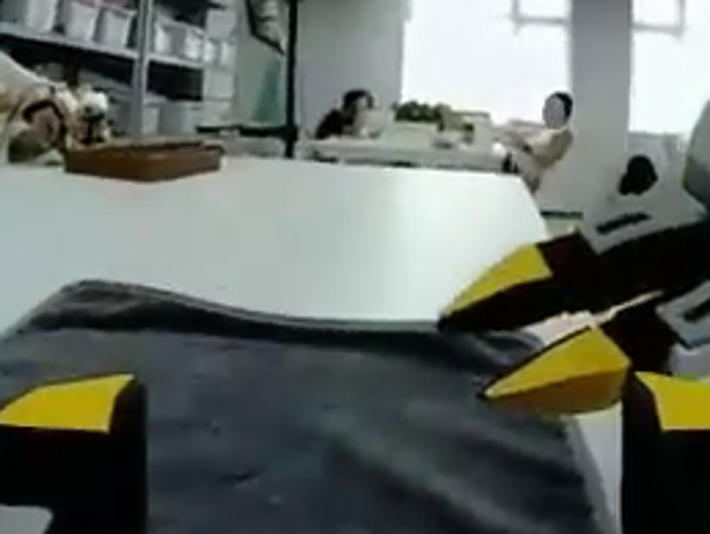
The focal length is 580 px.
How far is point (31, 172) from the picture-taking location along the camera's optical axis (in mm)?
1133

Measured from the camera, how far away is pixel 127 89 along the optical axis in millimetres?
3475

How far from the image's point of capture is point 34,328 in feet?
1.141

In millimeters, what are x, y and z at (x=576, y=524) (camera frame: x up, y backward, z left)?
(-106, -203, -83)

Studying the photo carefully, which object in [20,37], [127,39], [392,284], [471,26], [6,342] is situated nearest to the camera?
[6,342]

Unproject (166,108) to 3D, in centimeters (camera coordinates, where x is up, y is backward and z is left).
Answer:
(106.0, -381.7, 133.4)

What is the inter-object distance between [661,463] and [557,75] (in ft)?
18.365

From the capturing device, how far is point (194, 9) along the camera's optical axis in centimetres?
415.0

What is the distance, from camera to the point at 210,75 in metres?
4.329

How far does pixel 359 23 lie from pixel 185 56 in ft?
6.730

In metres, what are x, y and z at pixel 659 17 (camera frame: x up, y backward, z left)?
(2.310, -4.764, -3.021)

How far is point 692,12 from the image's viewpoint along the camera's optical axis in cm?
467.7

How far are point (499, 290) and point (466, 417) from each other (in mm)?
103

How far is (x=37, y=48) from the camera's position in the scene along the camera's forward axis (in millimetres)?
2702

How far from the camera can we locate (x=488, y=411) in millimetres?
302

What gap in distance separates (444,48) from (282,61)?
3.526 m

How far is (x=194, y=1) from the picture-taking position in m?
4.009

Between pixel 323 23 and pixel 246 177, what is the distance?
450.7 centimetres

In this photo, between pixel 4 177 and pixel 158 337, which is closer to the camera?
pixel 158 337

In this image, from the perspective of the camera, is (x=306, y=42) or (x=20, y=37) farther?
(x=306, y=42)

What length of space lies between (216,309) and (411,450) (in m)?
0.189

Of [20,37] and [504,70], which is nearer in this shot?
[20,37]

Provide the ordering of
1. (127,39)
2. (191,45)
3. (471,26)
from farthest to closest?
(471,26) → (191,45) → (127,39)
